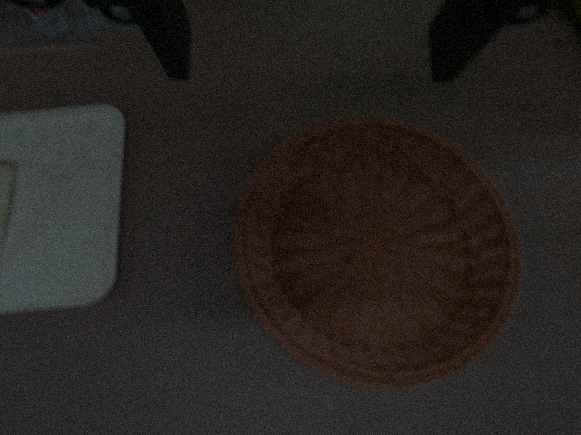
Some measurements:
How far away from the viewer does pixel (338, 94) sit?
approximately 21.9 in
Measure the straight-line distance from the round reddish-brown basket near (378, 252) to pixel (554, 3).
approximately 14.9 in
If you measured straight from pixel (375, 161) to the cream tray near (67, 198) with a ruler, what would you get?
approximately 15.1 in
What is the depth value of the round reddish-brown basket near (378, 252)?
approximately 18.4 in
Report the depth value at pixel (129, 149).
approximately 20.6 in
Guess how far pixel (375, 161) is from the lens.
approximately 19.7 in
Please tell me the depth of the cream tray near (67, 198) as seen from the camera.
approximately 19.5 in
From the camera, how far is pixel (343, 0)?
approximately 24.3 in
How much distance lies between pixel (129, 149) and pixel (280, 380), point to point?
approximately 13.4 in
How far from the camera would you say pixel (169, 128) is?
approximately 21.1 in
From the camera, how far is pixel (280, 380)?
approximately 16.9 in
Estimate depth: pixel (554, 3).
approximately 4.0 in
